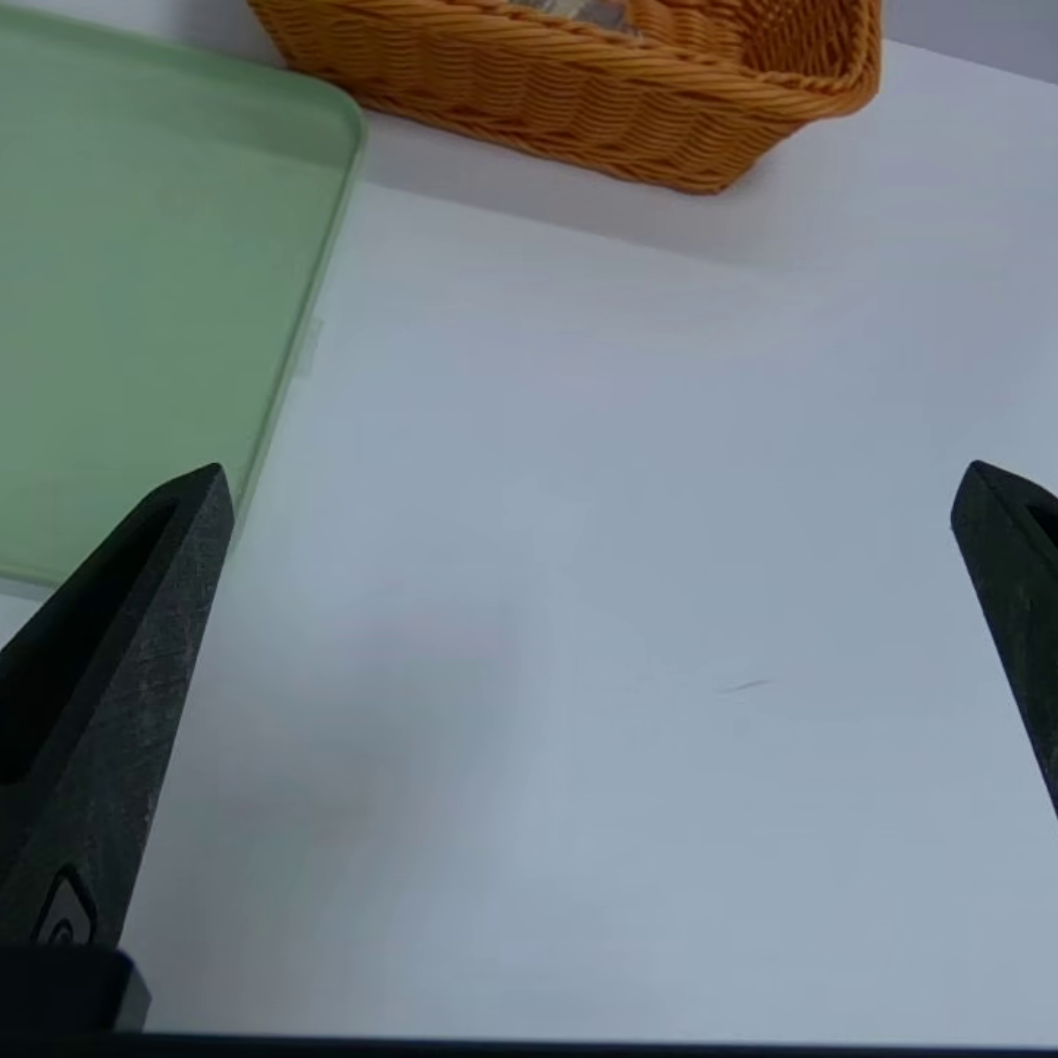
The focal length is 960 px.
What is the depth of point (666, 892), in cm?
31.5
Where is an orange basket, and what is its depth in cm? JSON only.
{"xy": [659, 108], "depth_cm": 39.9}
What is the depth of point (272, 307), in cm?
38.9
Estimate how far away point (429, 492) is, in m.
0.366
